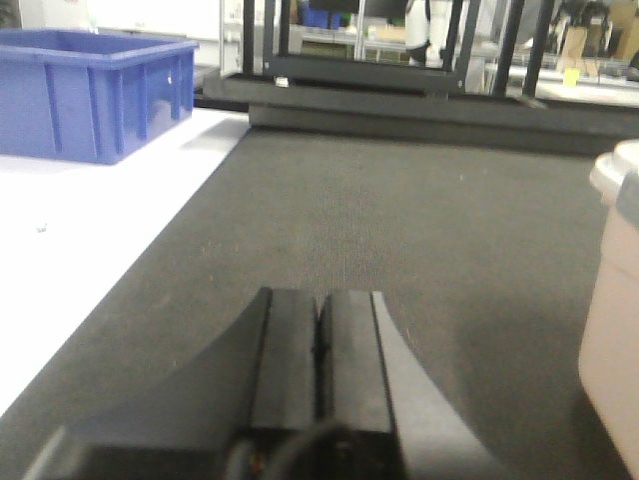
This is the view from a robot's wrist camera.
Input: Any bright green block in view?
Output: No
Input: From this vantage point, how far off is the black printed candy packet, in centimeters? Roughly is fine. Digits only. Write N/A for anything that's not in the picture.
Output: N/A
Input: depth from camera for the spot at pixel (182,168)
In centimeters, please. Roughly is fine. Digits only.
Output: 76
Input: Can you see the blue open crate?
Output: Yes
